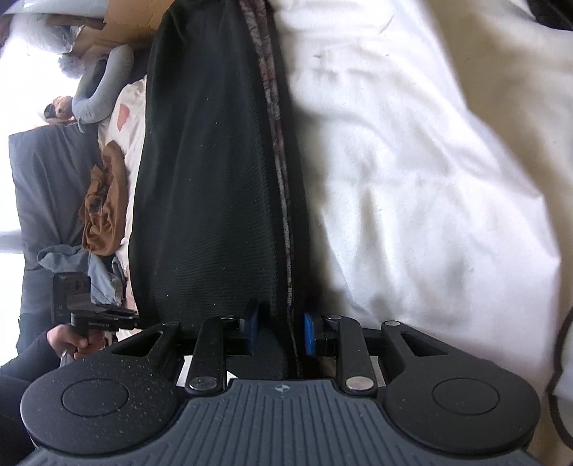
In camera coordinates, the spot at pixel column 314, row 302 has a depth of 0.13 m.
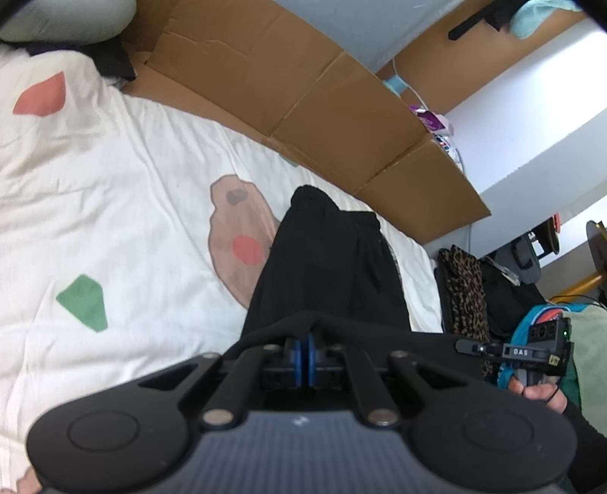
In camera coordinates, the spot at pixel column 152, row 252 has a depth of 0.23 m.
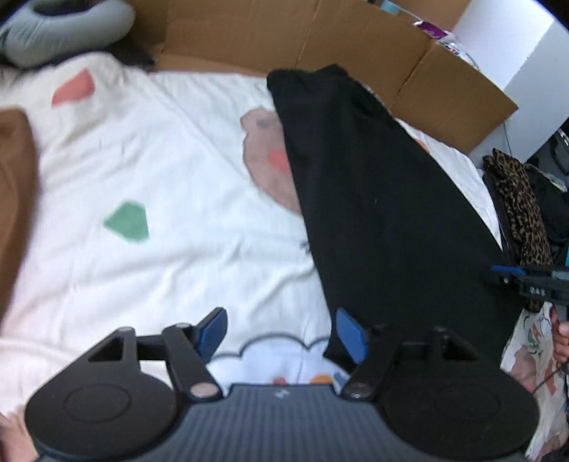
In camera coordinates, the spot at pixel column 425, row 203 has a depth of 0.32 m.
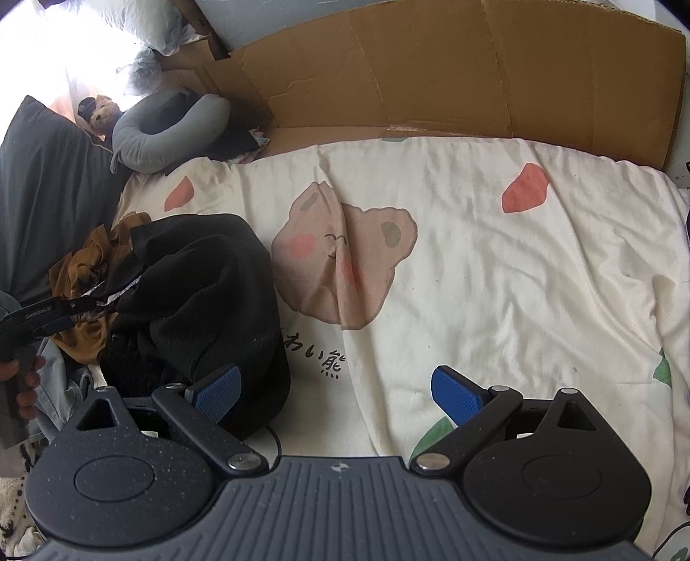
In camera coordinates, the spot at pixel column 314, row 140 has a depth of 0.56 m.
